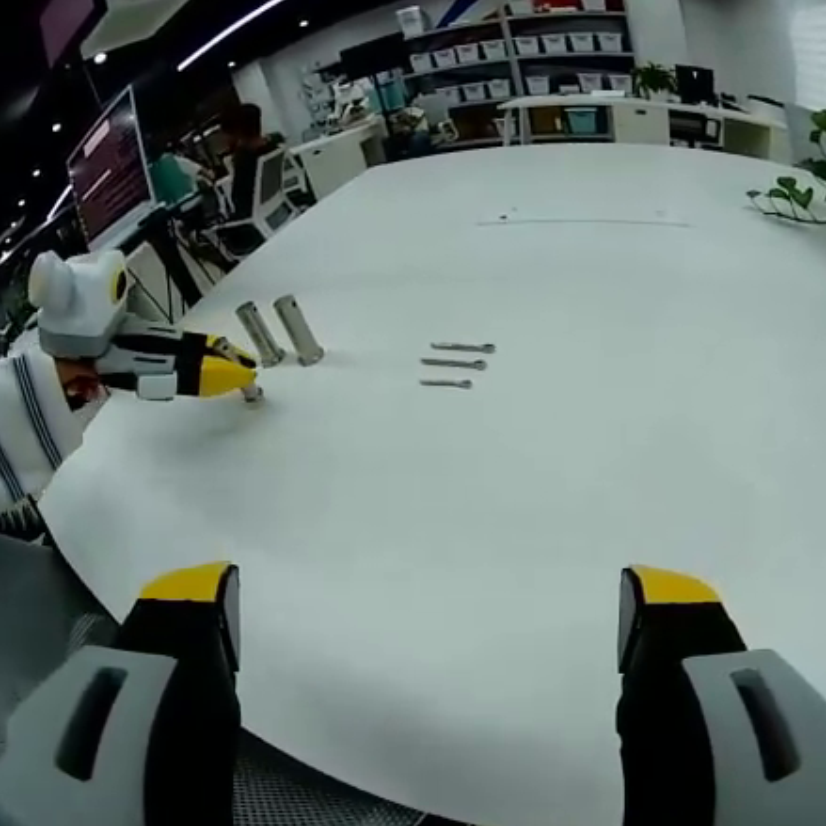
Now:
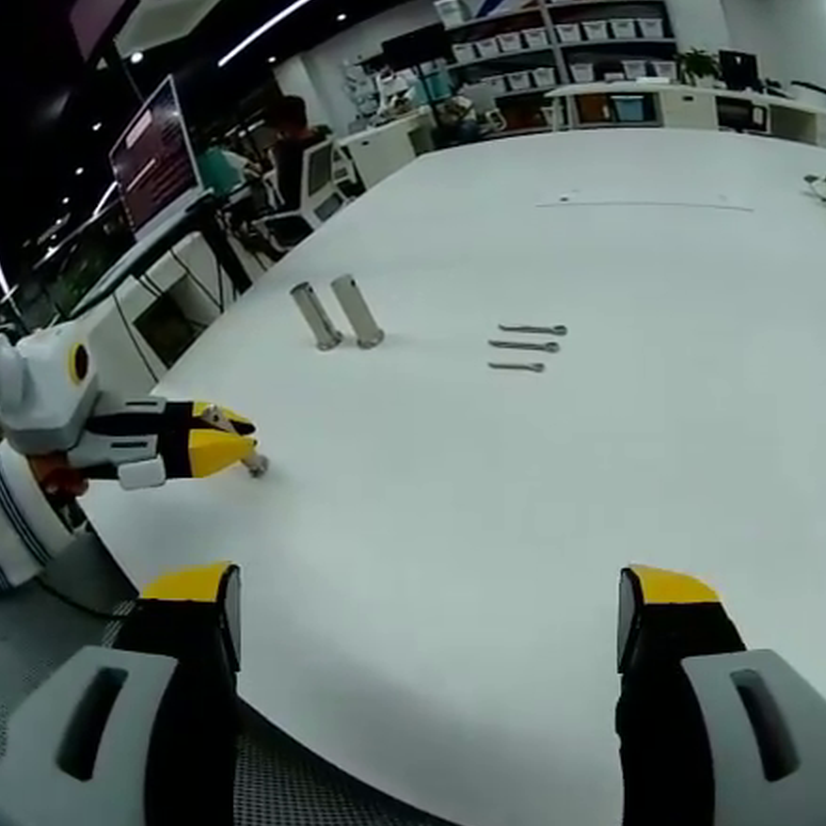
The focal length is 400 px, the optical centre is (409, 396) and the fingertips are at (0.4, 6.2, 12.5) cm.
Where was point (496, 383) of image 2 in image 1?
[427, 399]
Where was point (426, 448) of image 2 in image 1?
[361, 462]
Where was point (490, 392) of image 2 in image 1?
[421, 407]
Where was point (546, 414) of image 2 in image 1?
[473, 428]
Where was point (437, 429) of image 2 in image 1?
[371, 444]
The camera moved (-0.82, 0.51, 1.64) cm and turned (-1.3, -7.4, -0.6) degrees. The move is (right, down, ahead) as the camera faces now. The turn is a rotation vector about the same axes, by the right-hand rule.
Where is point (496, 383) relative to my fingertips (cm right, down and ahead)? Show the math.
In image 1: (427, 399)
Lens distortion: small
Corrected for the turn = (427, 399) rotated by (1.3, 7.4, 0.6) degrees = (479, 390)
Parallax in x = 479 - 496 = -17 px
Pixels from centre = 479 - 409 = 70 px
Depth = (focal length * move right - pixels from centre * move ahead) / parallax = (400 * (-0.82) - 70 * 1.64) / (-17) = (-328 - 114.8) / (-17) = -442.8 / (-17) = 26.0 cm
Right of the camera = (x - centre x) * depth / focal length = (496 - 409) * 26.0 / 400 = 5.7 cm
Down from the camera = (y - centre y) * depth / focal length = (383 - 396) * 26.0 / 400 = -0.8 cm
From the fingertips = (right, down, depth) - fingertips = (5.7, -0.8, 26.0) - (0.4, 6.2, 12.5) = (5.3, -7.0, 13.5) cm
Between the fingers? no
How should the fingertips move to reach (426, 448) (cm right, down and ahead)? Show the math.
In image 1: (361, 462)
Lens distortion: small
Corrected for the turn = (361, 462) rotated by (1.3, 7.4, 0.6) degrees = (412, 452)
Parallax in x = 412 - 426 = -14 px
Pixels from centre = 412 - 409 = 3 px
Depth = (focal length * move right - pixels from centre * move ahead) / parallax = (400 * (-0.82) - 3 * 1.64) / (-14) = (-328 - 4.92) / (-14) = -332.92 / (-14) = 23.8 cm
Right of the camera = (x - centre x) * depth / focal length = (426 - 409) * 23.8 / 400 = 1.0 cm
Down from the camera = (y - centre y) * depth / focal length = (448 - 396) * 23.8 / 400 = 3.1 cm
From the fingertips = (right, down, depth) - fingertips = (1.0, 3.1, 23.8) - (0.4, 6.2, 12.5) = (0.6, -3.1, 11.3) cm
Between the fingers? no
